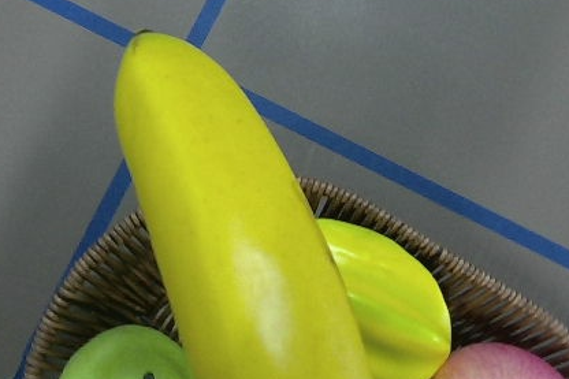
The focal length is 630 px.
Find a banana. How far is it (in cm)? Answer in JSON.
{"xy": [267, 326], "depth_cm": 14.0}
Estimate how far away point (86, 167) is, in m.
0.358
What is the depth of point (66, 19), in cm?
36.7
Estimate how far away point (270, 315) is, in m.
0.141
